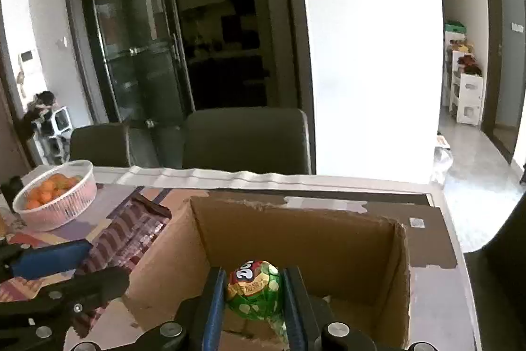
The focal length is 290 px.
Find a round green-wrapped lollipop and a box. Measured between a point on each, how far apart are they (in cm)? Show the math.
Round green-wrapped lollipop: pixel (253, 291), depth ≈ 10.7 cm
Box: pixel (352, 258), depth ≈ 29.0 cm
Offset in the image plane ≈ 10.8 cm
Depth offset = 29.0 − 10.7 = 18.3 cm
Straight-line distance = √(offset in the image plane² + depth offset²) = √(10.8² + 18.3²) = 21.2 cm
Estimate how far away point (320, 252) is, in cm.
30.0
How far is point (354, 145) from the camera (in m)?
1.332
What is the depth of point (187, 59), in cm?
155.6
